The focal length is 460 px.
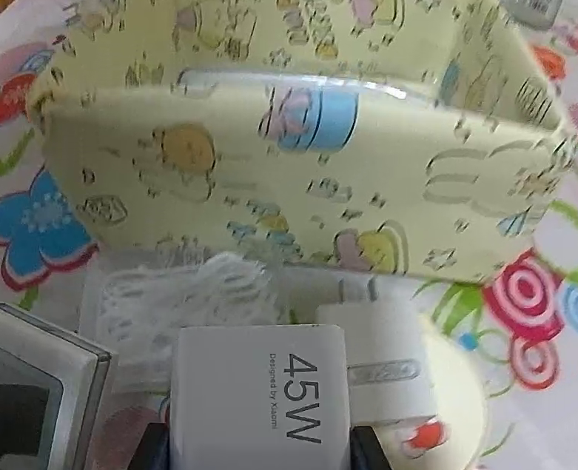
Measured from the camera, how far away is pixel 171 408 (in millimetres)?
106

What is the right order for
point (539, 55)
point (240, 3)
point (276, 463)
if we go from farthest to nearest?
point (539, 55)
point (240, 3)
point (276, 463)

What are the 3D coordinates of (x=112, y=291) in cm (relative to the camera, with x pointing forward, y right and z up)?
(19.4, -8.0, -2.4)

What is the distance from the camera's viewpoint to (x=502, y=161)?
0.141 metres

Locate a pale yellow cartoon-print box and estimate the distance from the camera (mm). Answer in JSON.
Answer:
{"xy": [301, 184], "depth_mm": 160}

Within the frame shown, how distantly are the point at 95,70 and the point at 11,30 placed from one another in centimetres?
32.5

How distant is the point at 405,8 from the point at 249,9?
90 mm

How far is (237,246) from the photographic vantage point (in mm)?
199

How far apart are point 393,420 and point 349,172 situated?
0.085 metres

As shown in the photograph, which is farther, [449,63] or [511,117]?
[449,63]

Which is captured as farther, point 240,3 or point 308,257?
point 240,3

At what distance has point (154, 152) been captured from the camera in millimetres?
150

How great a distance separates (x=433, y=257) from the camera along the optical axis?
19.1 centimetres

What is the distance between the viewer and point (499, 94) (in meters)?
0.191

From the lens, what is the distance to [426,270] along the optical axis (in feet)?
0.659

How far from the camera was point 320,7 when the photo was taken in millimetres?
247

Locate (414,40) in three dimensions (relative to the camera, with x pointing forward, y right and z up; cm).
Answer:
(25.6, 7.6, 12.2)

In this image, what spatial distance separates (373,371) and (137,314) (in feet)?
0.329
